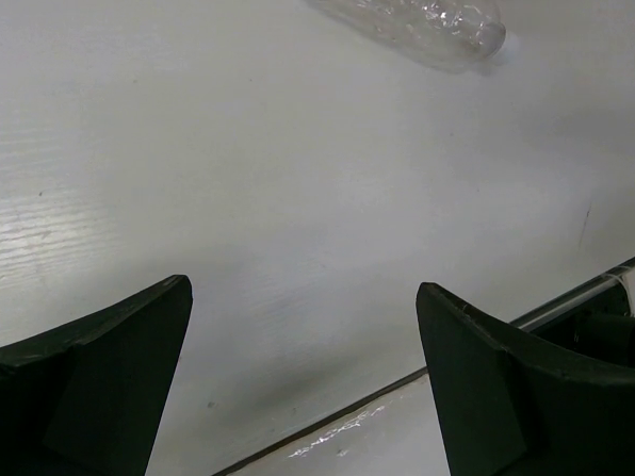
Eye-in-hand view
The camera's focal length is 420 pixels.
Q: Measure how far pixel [289, 206] and pixel [216, 153] are from each other. (Unit: centimeters)
A: 6.3
Q: Say which is nearer to the lens: pixel [493, 223] or pixel [560, 354].
A: pixel [560, 354]
Q: Can you tell me which is farther away, pixel [224, 323] or pixel [362, 77]?
A: pixel [362, 77]
Q: Determine the distance from pixel [362, 77] to pixel [224, 323]. (Unit: centimeters)
A: 22.6
Q: Find which of pixel [101, 178] and pixel [289, 206] lies farther from the camera.
A: pixel [289, 206]
